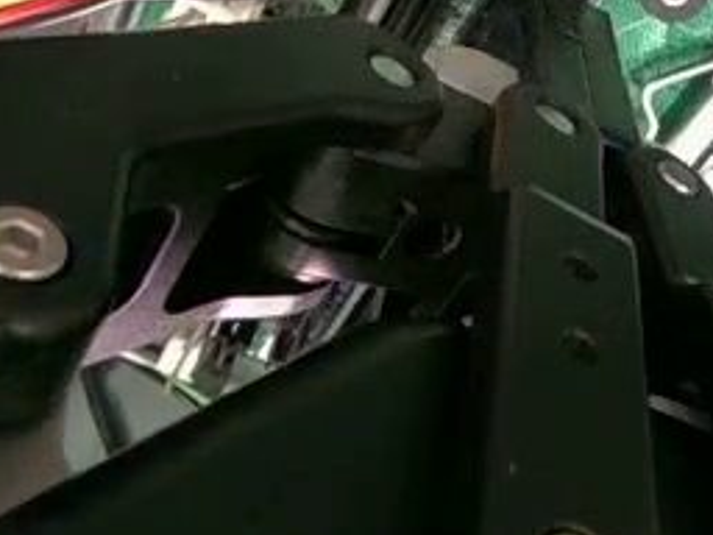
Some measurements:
[request] How far off is pixel (511,115) from whoever took this picture (mm)?
[reply] 120 mm
[request] Who's farther from the camera here, pixel (391,441) or pixel (279,51)?
[reply] pixel (279,51)
[request] What is the depth value of pixel (4,502) (mm)?
[reply] 74 mm
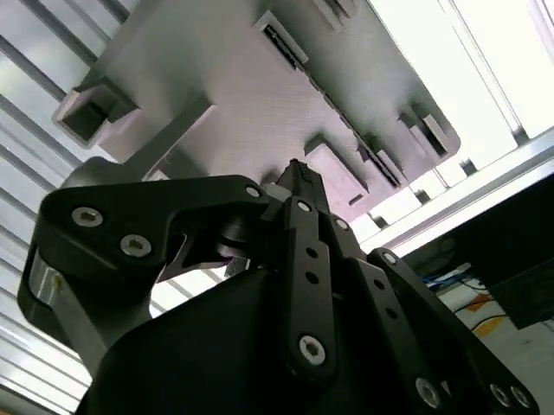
[request] How far off is pixel (27,84) from whoever took this picture (mm)?
[reply] 249 mm
[request] Who's farther from the camera here, pixel (58,118) or pixel (525,205)?
[reply] pixel (525,205)
[request] What is the depth value of pixel (449,316) (mm)?
[reply] 103 mm
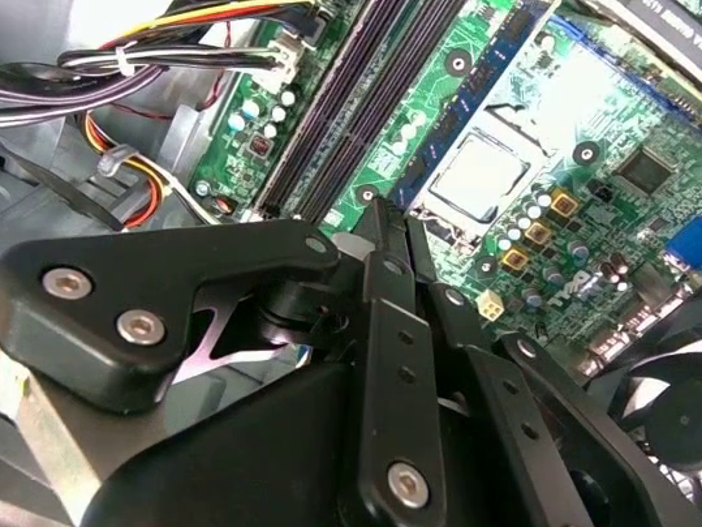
[request] How far off is pixel (569,444) from whoever took this picture (mm)?
[reply] 106 mm
[request] Who's farther from the camera here, pixel (627,458) or pixel (248,85)?
[reply] pixel (248,85)
[request] What is the depth value of pixel (238,373) (mm)?
[reply] 345 mm
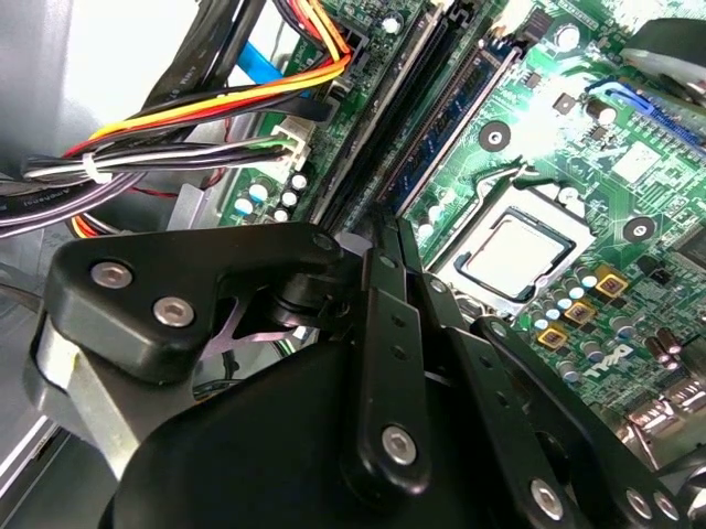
[request] How far off is pixel (329,72) from whoever took this picture (mm)?
[reply] 128 mm
[request] Who's farther from the camera here, pixel (252,169) or pixel (671,443)?
[reply] pixel (671,443)
[request] What is the depth value of pixel (435,94) (mm)?
[reply] 155 mm
